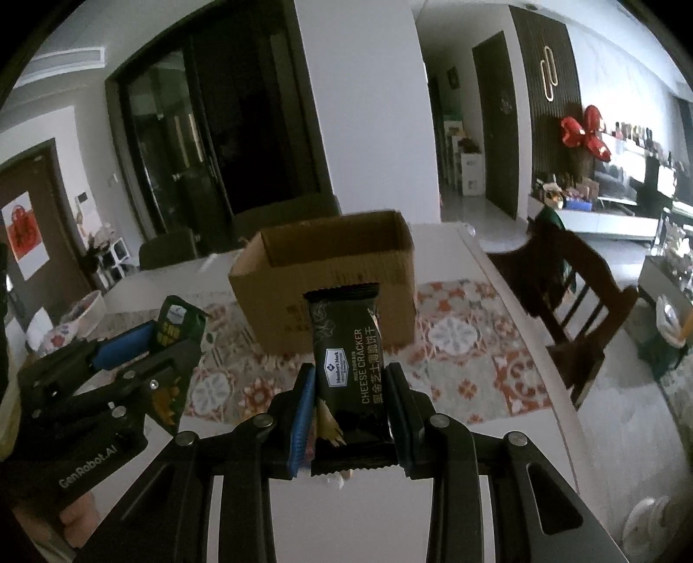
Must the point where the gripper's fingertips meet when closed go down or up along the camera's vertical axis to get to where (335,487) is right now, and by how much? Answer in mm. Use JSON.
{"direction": "down", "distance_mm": 156}

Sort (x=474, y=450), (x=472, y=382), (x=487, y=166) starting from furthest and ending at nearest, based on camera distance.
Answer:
(x=487, y=166) > (x=472, y=382) > (x=474, y=450)

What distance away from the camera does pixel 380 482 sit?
220 millimetres

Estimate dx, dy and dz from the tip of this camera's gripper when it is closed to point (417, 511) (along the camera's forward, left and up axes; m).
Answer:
(0.058, -0.062, -0.166)

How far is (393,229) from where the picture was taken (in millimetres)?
409

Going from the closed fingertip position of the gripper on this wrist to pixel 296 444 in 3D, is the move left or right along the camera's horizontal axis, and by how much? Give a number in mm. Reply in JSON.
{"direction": "left", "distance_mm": 18}

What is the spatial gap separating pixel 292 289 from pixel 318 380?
0.21 m

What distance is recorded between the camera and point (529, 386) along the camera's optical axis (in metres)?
0.27

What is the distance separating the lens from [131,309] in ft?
2.07

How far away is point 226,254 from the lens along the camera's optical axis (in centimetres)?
79.1

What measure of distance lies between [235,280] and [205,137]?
1597mm

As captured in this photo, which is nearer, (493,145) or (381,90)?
(381,90)

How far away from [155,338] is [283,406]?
0.11 m

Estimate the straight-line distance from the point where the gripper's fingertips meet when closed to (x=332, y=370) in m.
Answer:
0.02

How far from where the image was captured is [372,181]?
4.440ft

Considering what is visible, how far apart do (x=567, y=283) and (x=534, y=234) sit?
159mm

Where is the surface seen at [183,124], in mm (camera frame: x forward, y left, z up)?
(1223, 1103, 1142)

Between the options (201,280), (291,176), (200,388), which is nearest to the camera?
(200,388)

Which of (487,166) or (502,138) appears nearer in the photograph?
(502,138)

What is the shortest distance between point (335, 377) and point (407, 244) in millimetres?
239

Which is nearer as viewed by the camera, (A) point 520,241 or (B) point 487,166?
(A) point 520,241

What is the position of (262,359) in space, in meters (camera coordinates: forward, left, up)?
(0.393, 0.138, -0.095)

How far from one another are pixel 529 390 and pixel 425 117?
4.480ft

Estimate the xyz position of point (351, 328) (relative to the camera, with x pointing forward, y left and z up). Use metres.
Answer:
(0.125, 0.000, -0.014)

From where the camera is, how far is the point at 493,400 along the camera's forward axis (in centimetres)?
26.8

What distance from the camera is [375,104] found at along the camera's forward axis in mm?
1093

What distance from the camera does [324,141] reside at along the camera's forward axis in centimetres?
122.6
